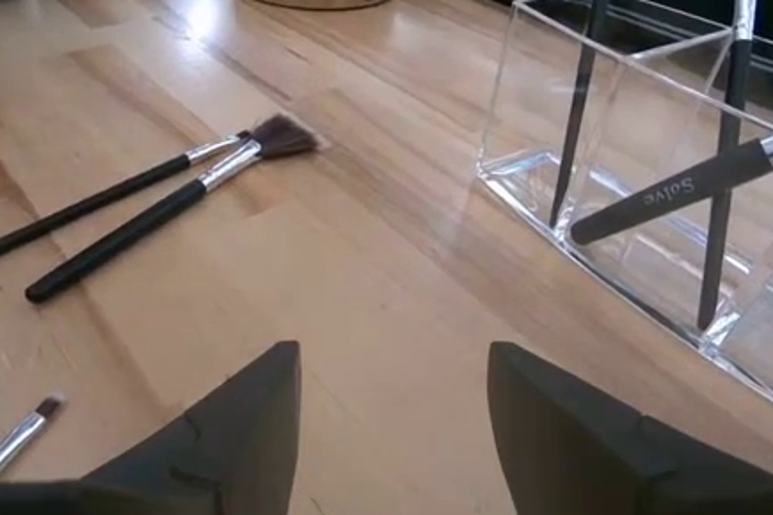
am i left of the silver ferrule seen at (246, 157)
No
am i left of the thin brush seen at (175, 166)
No
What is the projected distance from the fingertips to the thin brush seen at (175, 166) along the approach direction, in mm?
161
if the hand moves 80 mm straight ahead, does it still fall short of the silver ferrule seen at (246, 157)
Yes
